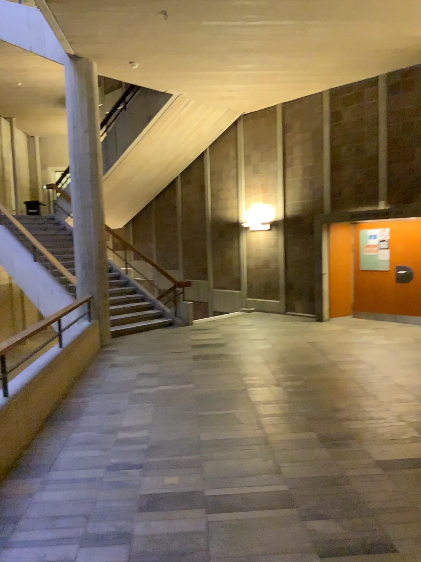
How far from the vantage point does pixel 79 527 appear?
289cm

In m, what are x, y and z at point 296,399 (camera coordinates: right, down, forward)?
(0.89, 1.28, 4.76)

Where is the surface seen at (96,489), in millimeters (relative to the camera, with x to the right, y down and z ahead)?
(-800, 1516, 3287)

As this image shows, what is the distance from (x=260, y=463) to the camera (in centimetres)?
360

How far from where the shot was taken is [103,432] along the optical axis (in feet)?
13.9

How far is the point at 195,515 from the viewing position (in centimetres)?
296

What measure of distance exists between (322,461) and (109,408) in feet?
7.42

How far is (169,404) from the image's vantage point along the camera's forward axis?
16.0 ft

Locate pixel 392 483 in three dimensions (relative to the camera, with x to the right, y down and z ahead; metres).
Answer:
(1.28, 1.45, 3.25)

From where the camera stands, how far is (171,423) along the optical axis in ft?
14.5

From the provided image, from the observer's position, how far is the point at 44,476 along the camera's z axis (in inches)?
137

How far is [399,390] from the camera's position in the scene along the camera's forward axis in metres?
4.70

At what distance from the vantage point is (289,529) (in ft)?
9.22

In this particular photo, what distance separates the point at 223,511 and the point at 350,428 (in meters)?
1.64
